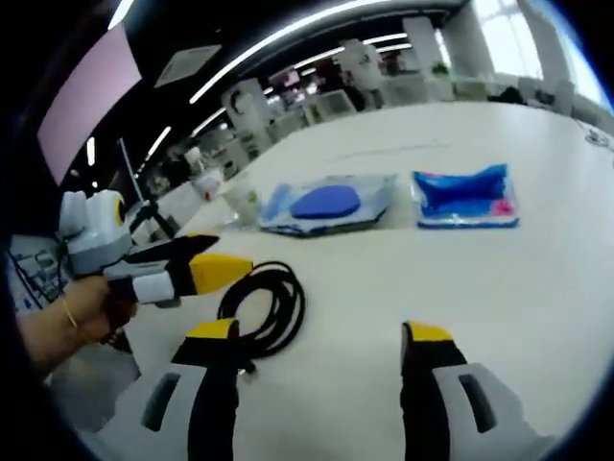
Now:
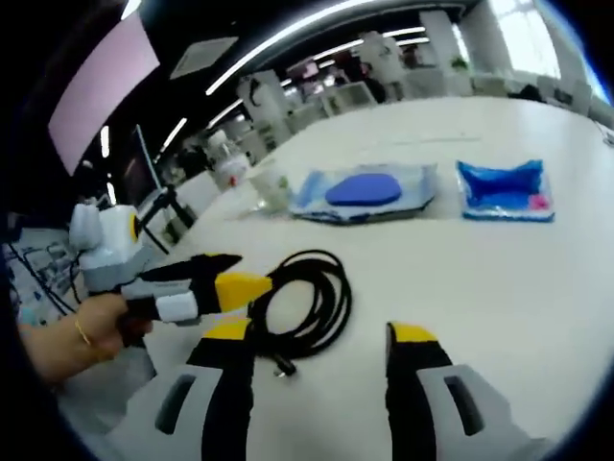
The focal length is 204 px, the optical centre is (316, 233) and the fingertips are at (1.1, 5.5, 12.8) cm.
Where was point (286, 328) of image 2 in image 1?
[249, 331]
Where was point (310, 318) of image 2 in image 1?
[268, 322]
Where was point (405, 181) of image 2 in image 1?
[365, 193]
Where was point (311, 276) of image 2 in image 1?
[272, 285]
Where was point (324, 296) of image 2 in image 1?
[281, 302]
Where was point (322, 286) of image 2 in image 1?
[280, 294]
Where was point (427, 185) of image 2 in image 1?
[383, 196]
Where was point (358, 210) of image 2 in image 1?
[318, 223]
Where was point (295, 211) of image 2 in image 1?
[262, 225]
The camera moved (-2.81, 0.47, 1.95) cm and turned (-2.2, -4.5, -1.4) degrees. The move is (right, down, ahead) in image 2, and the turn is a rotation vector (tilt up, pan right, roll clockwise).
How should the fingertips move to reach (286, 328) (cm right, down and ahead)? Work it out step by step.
Same point in image 1: (249, 331)
Lens distortion: too large to triangulate
Depth ≈ 17.4 cm
Right of the camera ≈ -2.8 cm
Down from the camera ≈ 8.9 cm
From the fingertips = (right, down, depth) - fingertips = (-2.8, 8.9, 17.4) - (1.1, 5.5, 12.8) = (-3.9, 3.4, 4.6) cm
Between the fingers? no
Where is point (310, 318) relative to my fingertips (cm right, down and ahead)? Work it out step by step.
Same point in image 1: (268, 322)
Lens distortion: too large to triangulate
Depth ≈ 16.1 cm
Right of the camera ≈ -0.5 cm
Down from the camera ≈ 7.1 cm
From the fingertips = (right, down, depth) - fingertips = (-0.5, 7.1, 16.1) - (1.1, 5.5, 12.8) = (-1.6, 1.6, 3.3) cm
Between the fingers? no
